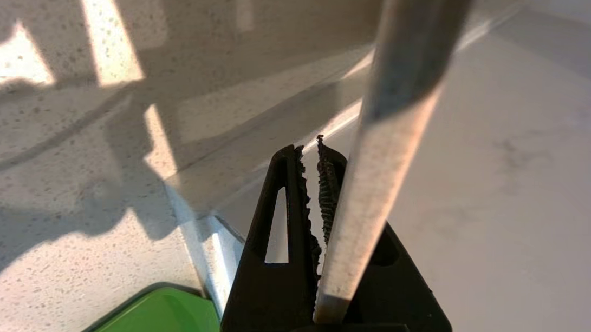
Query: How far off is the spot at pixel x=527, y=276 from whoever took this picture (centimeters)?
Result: 25.0
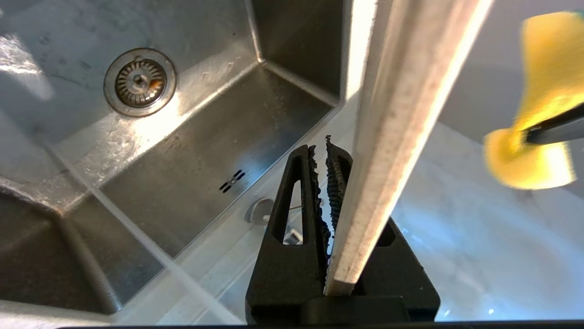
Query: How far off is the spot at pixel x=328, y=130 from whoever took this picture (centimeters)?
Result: 60.8
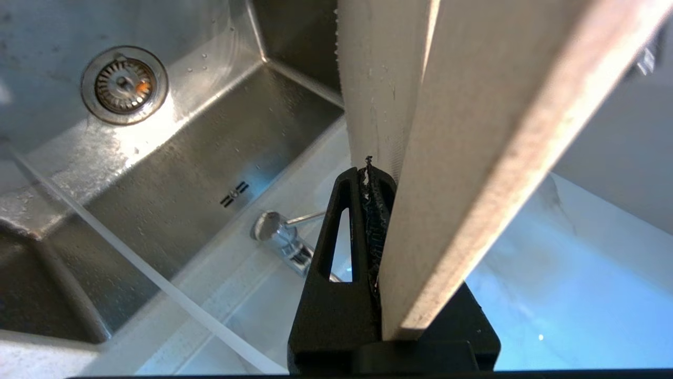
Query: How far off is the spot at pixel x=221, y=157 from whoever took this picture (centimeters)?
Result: 57.4
